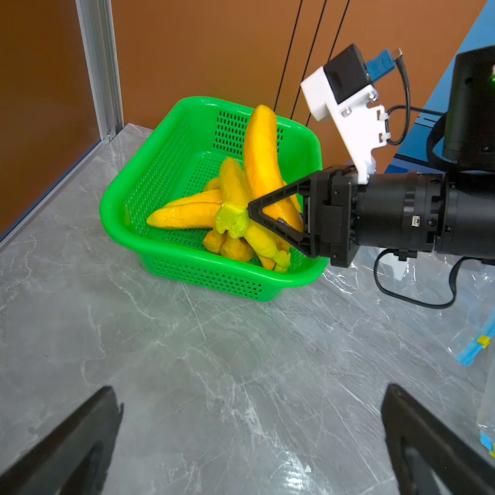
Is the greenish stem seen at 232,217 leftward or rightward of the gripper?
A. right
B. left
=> B.
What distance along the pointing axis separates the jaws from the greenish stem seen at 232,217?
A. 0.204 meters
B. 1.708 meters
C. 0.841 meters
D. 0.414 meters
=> A.
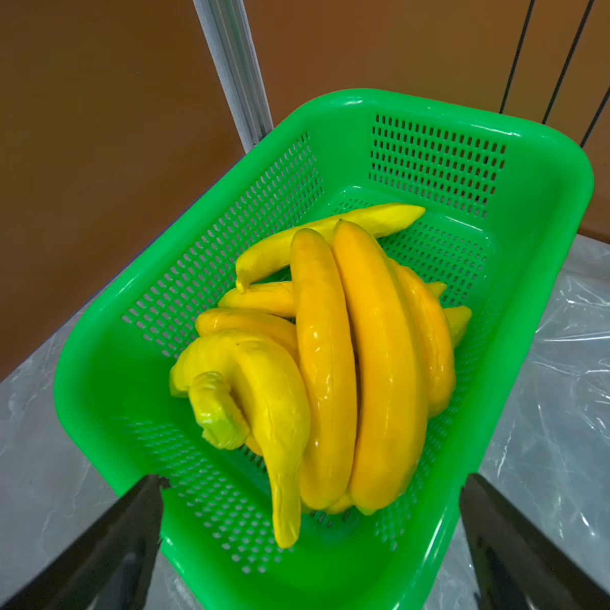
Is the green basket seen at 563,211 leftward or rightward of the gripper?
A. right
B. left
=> A.
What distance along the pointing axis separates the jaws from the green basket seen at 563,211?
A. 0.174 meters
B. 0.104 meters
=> A.
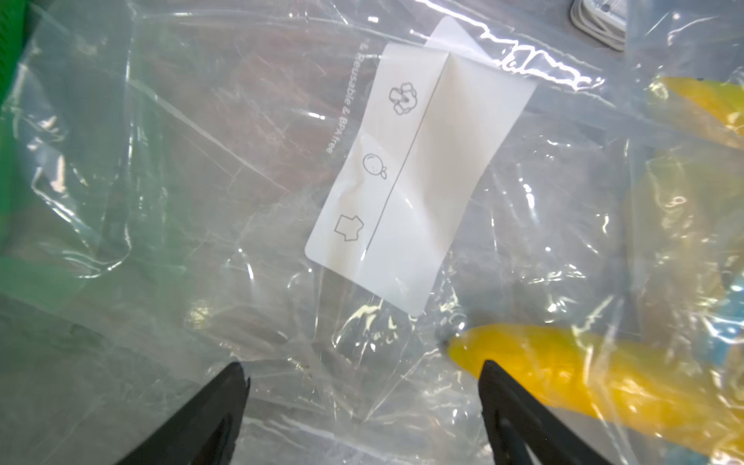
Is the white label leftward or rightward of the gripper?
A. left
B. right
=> B.
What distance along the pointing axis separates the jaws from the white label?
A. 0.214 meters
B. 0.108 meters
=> B.
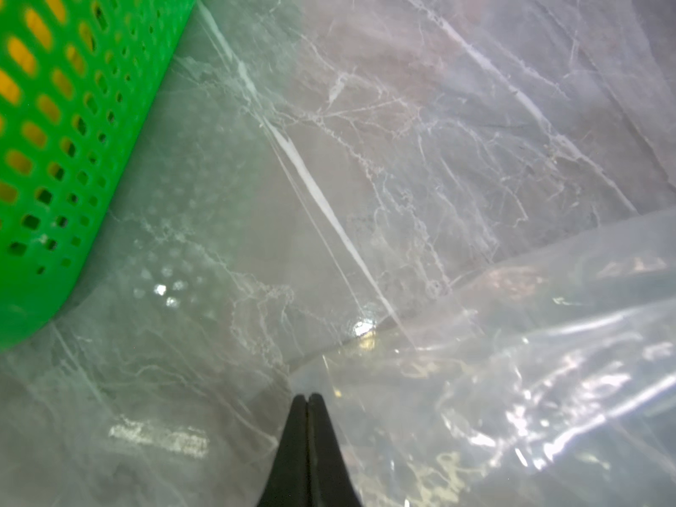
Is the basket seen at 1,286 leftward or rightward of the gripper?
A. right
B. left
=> B.
